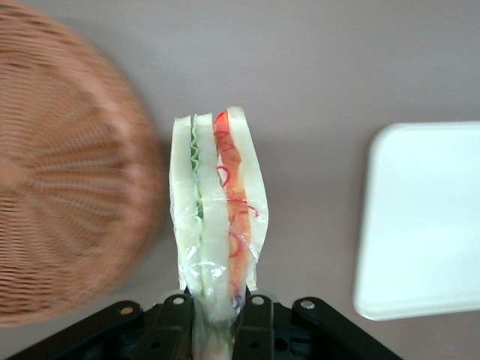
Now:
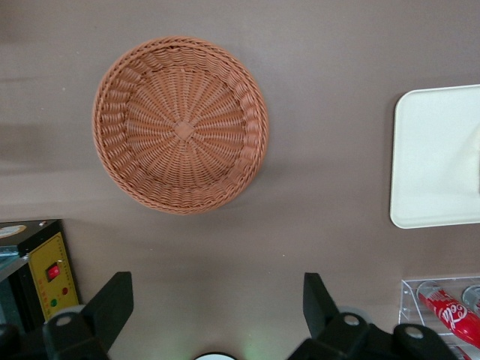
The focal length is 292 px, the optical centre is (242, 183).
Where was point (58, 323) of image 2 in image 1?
on the gripper
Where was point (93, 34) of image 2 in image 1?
out of view
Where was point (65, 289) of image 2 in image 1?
out of view
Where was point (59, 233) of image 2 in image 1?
out of view
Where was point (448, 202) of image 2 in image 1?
[433, 281]
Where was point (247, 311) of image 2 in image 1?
out of view
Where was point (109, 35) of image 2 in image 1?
out of view
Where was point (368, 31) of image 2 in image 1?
[337, 24]
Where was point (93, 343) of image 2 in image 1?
on the gripper
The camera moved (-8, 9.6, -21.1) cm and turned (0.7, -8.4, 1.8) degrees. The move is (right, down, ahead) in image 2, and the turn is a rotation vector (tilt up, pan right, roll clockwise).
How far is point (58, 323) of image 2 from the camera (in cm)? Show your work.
Match in image 1: it moves with the camera, so can't triangulate
Depth by eye: about 10.3 cm
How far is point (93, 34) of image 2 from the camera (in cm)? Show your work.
Match in image 1: out of view, so can't triangulate
Depth by eye: about 49.7 cm
